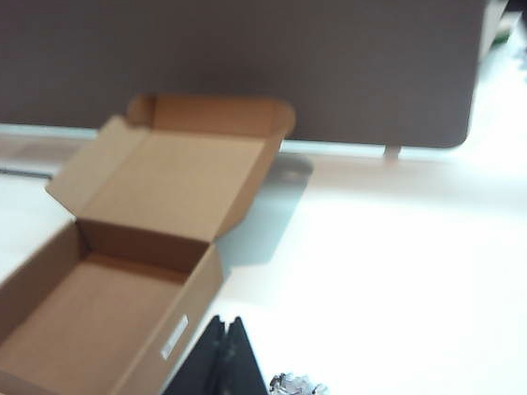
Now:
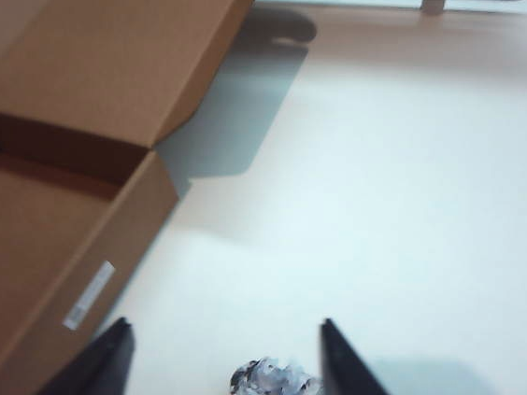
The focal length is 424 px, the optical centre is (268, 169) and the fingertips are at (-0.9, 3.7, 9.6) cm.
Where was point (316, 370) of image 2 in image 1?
[322, 382]
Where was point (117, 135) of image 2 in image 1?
[188, 235]
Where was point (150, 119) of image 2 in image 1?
[210, 224]
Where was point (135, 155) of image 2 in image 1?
[198, 250]
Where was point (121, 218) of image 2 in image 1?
[195, 286]
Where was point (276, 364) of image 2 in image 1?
[297, 375]
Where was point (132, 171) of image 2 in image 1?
[199, 257]
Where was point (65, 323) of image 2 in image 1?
[162, 353]
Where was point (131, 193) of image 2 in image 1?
[201, 270]
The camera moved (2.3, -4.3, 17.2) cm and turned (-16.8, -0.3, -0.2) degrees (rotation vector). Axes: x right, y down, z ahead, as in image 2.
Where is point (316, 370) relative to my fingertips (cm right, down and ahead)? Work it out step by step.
Same point in image 1: (322, 382)
Lens distortion: small
Without the rotation = (322, 382) rotated by (16.8, 0.3, 0.2) degrees = (319, 243)
Disparity in y = 243 − 370 = -127 px
Pixels from centre = 243 − 169 = 74 px
Depth = (focal length × move down − pixels from centre × move ahead) ÷ disparity = (424 × (-4.3) − 74 × 17.2) ÷ (-127) = (-1823.2 − 1272.8) ÷ (-127) = -3096 ÷ (-127) = 24.4 cm
Right of the camera = (x − centre x) × depth ÷ focal length = (316 − 268) × 24.4 ÷ 424 = 2.8 cm
Down from the camera = (y − centre y) × depth ÷ focal length = (370 − 169) × 24.4 ÷ 424 = 11.6 cm
From the fingertips = (right, down, depth) − fingertips = (2.8, 11.6, 24.4) − (-0.9, 3.7, 9.6) = (3.7, 7.9, 14.8) cm
Is that point where the fingertips would close? no
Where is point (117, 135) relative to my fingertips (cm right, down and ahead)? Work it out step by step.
Same point in image 1: (188, 235)
Lens distortion: small
Without the rotation = (188, 235) rotated by (16.8, 0.3, 0.2) degrees = (190, 109)
Disparity in x = 190 − 117 = 73 px
Pixels from centre = 190 − 268 = -78 px
Depth = (focal length × move right − pixels from centre × move ahead) ÷ disparity = (424 × 2.3 − (-78) × 17.2) ÷ 73 = (975.2 − (-1341.6)) ÷ 73 = 2316.8 ÷ 73 = 31.7 cm
Right of the camera = (x − centre x) × depth ÷ focal length = (117 − 268) × 31.7 ÷ 424 = -11.3 cm
Down from the camera = (y − centre y) × depth ÷ focal length = (135 − 169) × 31.7 ÷ 424 = -2.5 cm
From the fingertips = (right, down, depth) − fingertips = (-11.3, -2.5, 31.7) − (-0.9, 3.7, 9.6) = (-10.4, -6.2, 22.1) cm
Is that point where the fingertips would close? no
